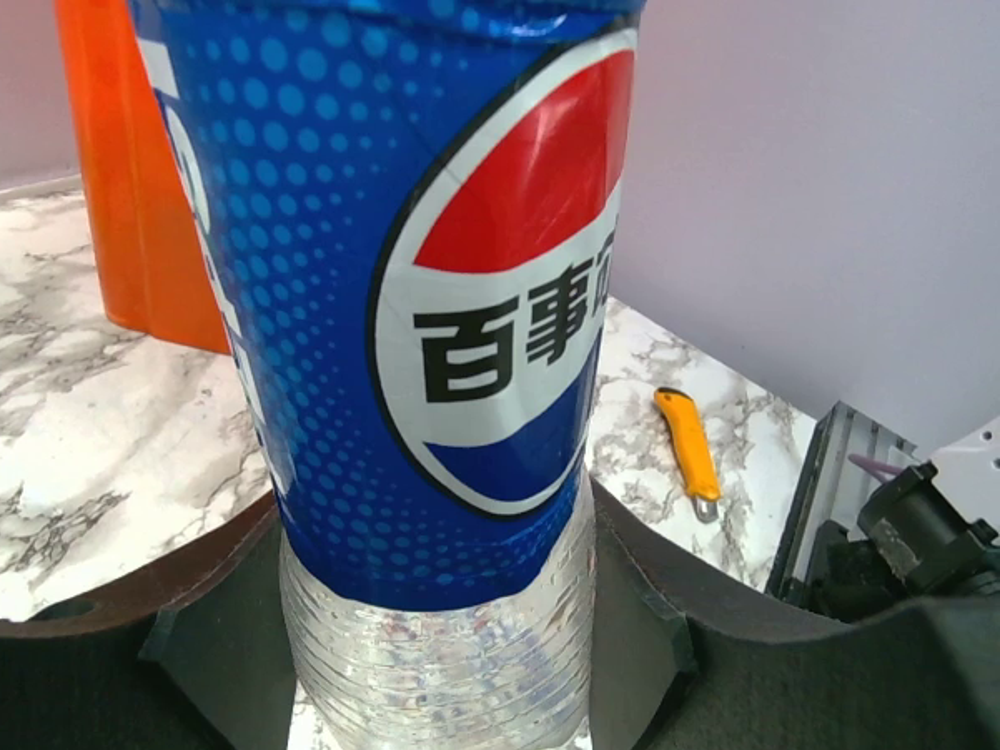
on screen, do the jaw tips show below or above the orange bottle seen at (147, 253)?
Below.
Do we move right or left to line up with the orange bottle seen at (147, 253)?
Left.
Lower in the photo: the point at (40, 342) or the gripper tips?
The gripper tips.
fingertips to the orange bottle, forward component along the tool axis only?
About 11.3 in.
